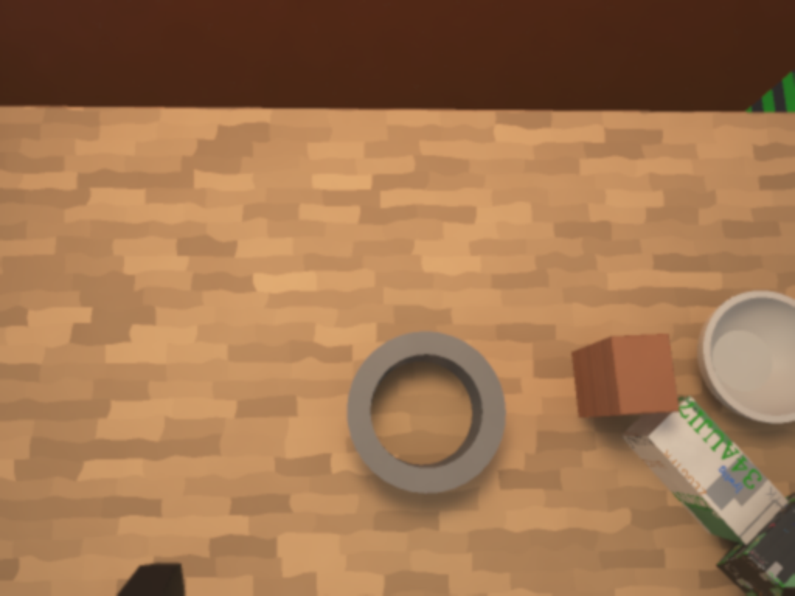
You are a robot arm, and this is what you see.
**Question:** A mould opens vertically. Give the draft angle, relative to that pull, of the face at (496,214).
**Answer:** 90 deg

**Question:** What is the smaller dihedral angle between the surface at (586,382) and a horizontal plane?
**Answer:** 90 deg

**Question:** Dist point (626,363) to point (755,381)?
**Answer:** 15.5cm

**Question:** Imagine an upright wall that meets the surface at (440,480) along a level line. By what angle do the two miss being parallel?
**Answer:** 90 deg

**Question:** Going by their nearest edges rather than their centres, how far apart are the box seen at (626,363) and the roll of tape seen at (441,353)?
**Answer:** 6.4cm

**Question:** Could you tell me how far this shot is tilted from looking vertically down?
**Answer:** 12 deg

